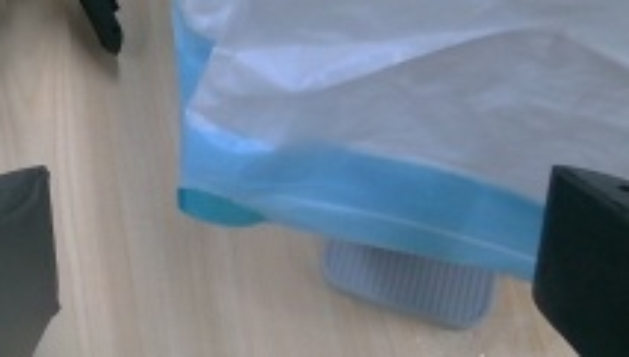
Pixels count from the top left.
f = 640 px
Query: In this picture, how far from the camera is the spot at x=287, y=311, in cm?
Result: approximately 27.7 centimeters
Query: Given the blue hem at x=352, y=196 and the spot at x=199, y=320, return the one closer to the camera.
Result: the blue hem at x=352, y=196
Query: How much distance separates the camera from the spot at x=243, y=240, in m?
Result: approximately 0.287 meters
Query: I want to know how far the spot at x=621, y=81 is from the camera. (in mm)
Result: approximately 99 millimeters
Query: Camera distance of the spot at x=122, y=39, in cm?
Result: approximately 30.0 centimeters
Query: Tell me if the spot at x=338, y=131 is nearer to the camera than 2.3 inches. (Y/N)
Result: N
